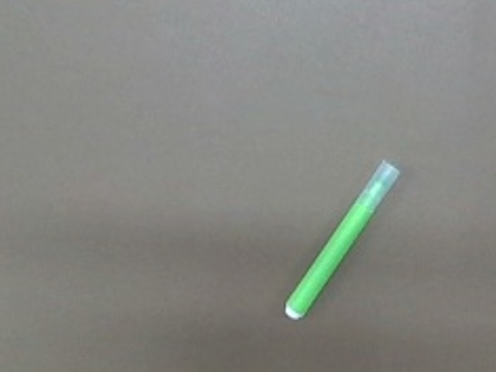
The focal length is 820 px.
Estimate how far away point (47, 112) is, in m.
0.577
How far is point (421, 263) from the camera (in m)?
0.590
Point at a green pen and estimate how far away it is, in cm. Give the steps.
Position in the image: (326, 263)
Opposite edges: (290, 317), (392, 165)
Apparent size = sqrt((392 - 290)^2 + (317 - 165)^2) = 183 px
Real size ≈ 13.1 cm
Depth = focal length * real size / apparent size = 820 * 13.1 / 183 = 58.7 cm
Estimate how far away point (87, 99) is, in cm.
57.6
